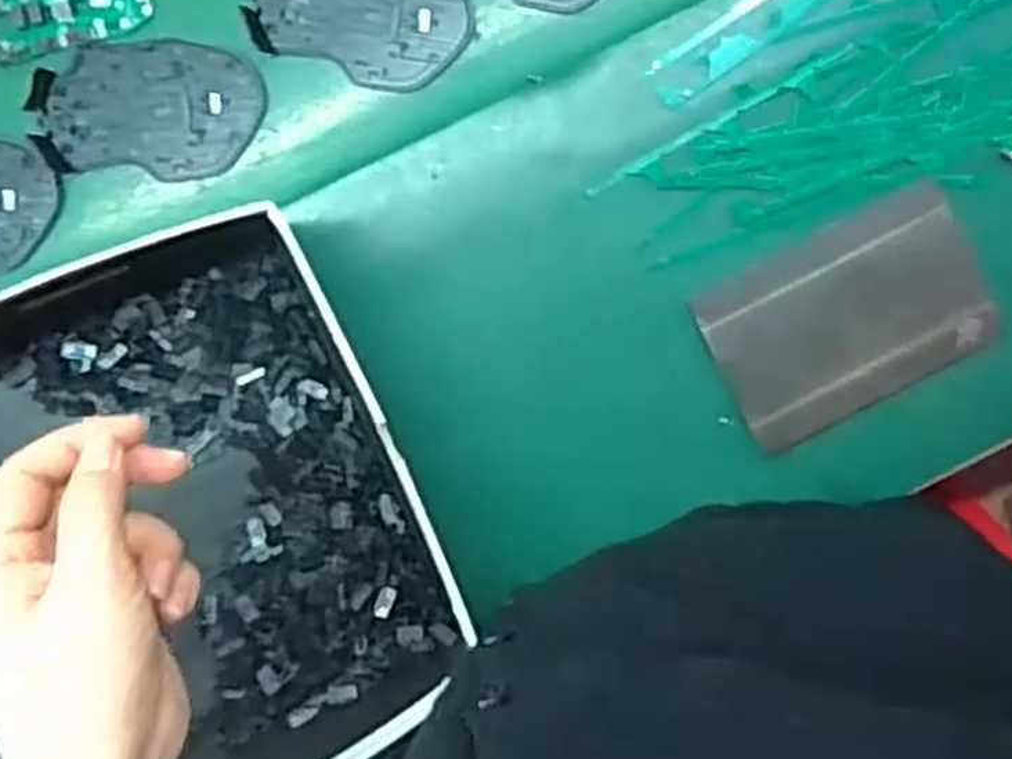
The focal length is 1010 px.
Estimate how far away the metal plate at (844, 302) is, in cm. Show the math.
Edge pixels: (720, 381), (975, 249)
Real size ≈ 15.7 cm
Size in pixels = √((975 - 720)² + (381 - 249)²) = 287 px
Depth = focal length · real size / size in pixels = 1010 · 15.7 / 287 = 55.3 cm
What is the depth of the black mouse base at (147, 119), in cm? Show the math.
Edge pixels: (27, 107), (267, 107)
Real size ≈ 13.1 cm
Size in pixels = 267 - 27 = 240 px
Depth = focal length · real size / size in pixels = 1010 · 13.1 / 240 = 55.1 cm
